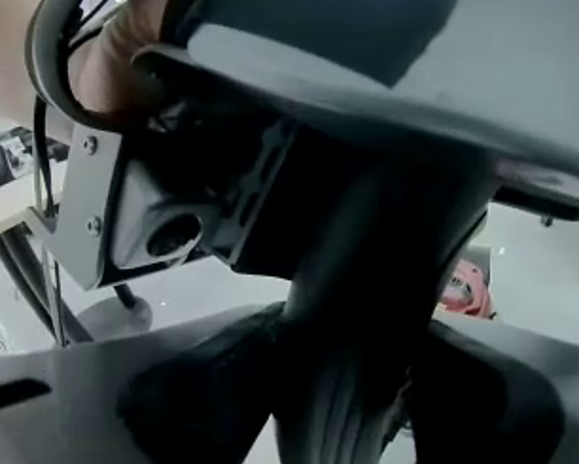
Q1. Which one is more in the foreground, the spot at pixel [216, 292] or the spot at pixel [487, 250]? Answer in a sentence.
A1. Of the spot at pixel [487, 250] and the spot at pixel [216, 292], the one nearer the lens is the spot at pixel [487, 250].

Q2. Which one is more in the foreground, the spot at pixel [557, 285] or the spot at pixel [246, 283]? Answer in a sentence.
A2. Of the spot at pixel [246, 283] and the spot at pixel [557, 285], the one nearer the lens is the spot at pixel [557, 285].

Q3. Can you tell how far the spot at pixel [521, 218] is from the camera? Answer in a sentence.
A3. From the viewpoint of this photo, the spot at pixel [521, 218] is 124 cm away.

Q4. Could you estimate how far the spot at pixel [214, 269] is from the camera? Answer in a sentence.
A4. In camera coordinates, the spot at pixel [214, 269] has a depth of 158 cm.

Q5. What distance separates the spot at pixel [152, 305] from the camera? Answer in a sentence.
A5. From where the picture was taken, the spot at pixel [152, 305] is about 142 cm away.

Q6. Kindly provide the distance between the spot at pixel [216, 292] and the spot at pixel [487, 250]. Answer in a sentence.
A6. The actual distance between the spot at pixel [216, 292] and the spot at pixel [487, 250] is close to 118 cm.

